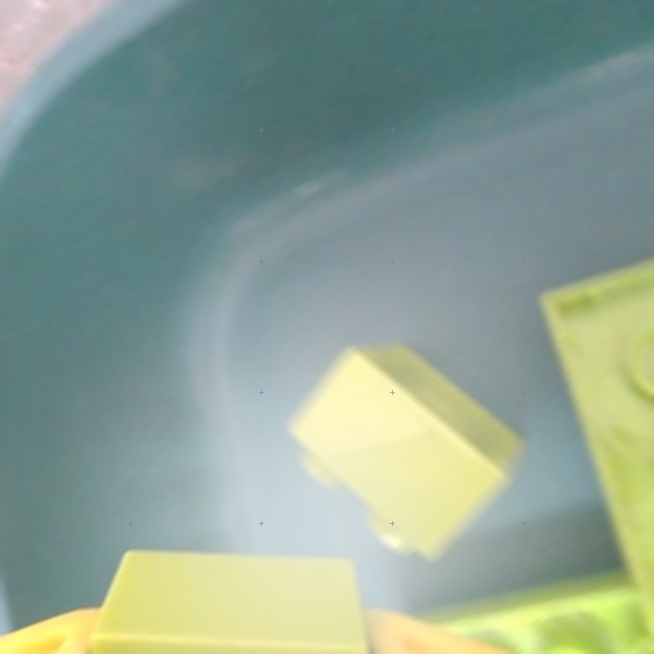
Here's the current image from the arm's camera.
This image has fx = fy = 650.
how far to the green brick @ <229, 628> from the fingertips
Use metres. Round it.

0.02 metres

